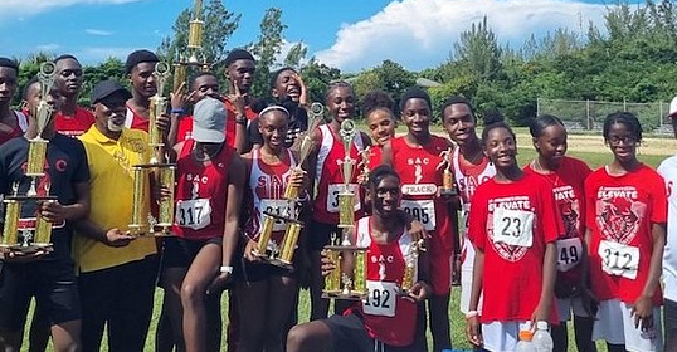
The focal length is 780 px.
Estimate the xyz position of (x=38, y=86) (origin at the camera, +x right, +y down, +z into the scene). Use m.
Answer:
(-1.93, -0.58, 4.98)

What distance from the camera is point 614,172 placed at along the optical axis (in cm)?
475

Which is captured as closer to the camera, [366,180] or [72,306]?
[72,306]

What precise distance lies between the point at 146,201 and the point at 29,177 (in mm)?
630

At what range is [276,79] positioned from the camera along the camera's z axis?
701 centimetres

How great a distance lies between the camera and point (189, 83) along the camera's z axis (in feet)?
18.9

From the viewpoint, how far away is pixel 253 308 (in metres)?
4.99

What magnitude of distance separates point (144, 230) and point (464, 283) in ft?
7.14

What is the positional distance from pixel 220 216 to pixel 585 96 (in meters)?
49.9

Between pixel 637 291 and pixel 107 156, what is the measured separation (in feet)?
10.5

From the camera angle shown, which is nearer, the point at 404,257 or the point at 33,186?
the point at 33,186

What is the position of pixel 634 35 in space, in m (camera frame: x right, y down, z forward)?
(28.32, -13.41, 74.07)

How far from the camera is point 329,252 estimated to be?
4443 millimetres

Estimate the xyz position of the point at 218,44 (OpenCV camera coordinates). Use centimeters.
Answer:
(-140, -153, 903)

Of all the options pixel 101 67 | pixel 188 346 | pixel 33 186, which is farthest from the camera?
pixel 101 67

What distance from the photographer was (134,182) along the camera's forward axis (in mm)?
4444

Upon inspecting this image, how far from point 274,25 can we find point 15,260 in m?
11.4

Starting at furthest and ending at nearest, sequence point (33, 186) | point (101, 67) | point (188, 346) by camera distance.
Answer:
point (101, 67), point (188, 346), point (33, 186)

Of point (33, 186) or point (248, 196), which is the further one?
point (248, 196)

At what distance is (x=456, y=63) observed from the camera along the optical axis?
76.5m

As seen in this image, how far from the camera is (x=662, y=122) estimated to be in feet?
136

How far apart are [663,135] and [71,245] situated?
40070 millimetres

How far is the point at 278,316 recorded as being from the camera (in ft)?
16.5
